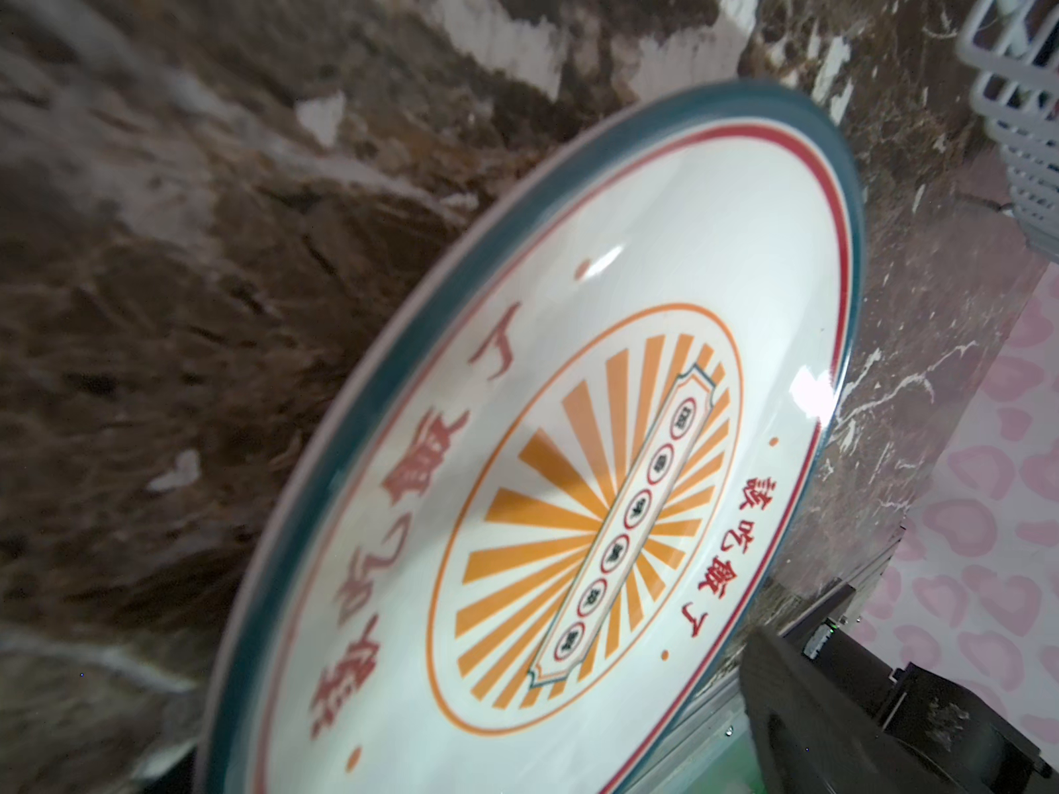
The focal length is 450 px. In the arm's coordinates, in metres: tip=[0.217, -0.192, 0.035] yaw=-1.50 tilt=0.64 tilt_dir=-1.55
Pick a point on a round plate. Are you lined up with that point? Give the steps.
Round plate: at (537, 503)
Spot straight below the gripper: (507, 598)
Error right in the image ≈ 0.010 m
Error up in the image ≈ 0.022 m
Image right, in the arm's axes = (cos(yaw), sin(yaw)) = (cos(-1.50), sin(-1.50)) = (0.071, -0.997)
Image up, in the arm's axes = (-sin(yaw), cos(yaw)) = (0.997, 0.071)
Move = error right · image right + error up · image up = 0.010 · (0.071, -0.997) + 0.022 · (0.997, 0.071) = (0.023, -0.008) m
Target = tip + move = (0.217, -0.192) + (0.023, -0.008) = (0.240, -0.200) m
Length of the move = √(0.023² + (-0.008)²) = 0.024 m
Lined up (within 0.02 m)? 0.024 ≥ 0.02, so no
